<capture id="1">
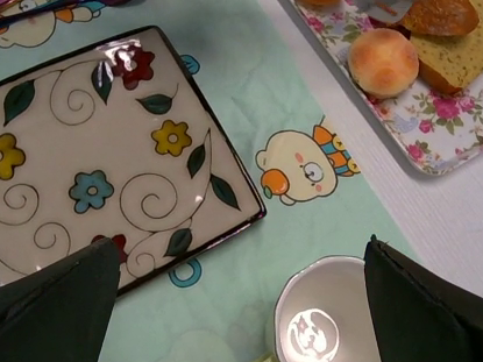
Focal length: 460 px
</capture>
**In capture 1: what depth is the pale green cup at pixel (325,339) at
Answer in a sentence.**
The pale green cup at pixel (325,339) has a depth from the camera of 34.0 centimeters.

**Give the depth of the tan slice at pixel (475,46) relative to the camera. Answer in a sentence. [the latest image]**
From the lens, the tan slice at pixel (475,46) is about 42.6 centimeters away.

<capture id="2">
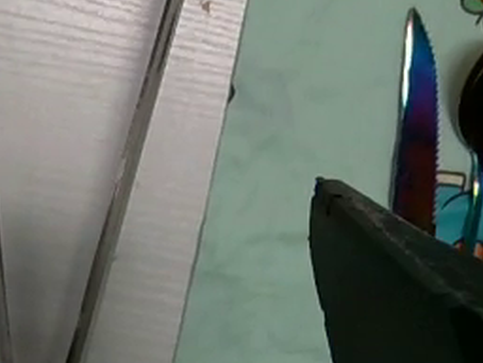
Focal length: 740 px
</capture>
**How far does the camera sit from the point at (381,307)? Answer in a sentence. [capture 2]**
Looking through the camera, the point at (381,307) is about 11.2 centimeters away.

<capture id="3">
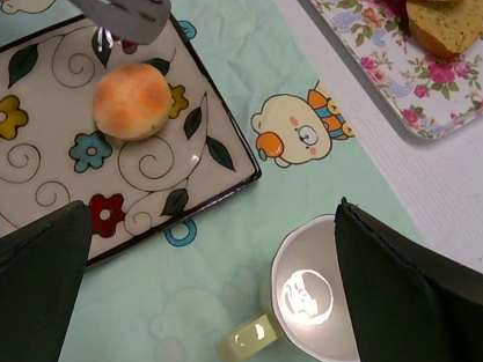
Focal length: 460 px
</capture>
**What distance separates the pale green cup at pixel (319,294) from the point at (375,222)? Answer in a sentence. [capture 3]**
Measured point to point, the pale green cup at pixel (319,294) and the point at (375,222) are 24.0 centimeters apart.

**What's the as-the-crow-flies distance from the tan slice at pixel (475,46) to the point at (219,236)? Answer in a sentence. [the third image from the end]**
The tan slice at pixel (475,46) and the point at (219,236) are 30.2 centimeters apart.

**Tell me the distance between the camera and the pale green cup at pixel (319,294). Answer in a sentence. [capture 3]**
Relative to the camera, the pale green cup at pixel (319,294) sits at a depth of 35.3 centimeters.

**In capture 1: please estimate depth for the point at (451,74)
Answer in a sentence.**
The distance between the lens and the point at (451,74) is 41.4 centimeters.

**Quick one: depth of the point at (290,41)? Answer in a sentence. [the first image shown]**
The point at (290,41) sits 45.2 centimeters from the camera.

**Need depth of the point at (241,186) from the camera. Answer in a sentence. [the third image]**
The distance between the camera and the point at (241,186) comes out to 37.0 centimeters.

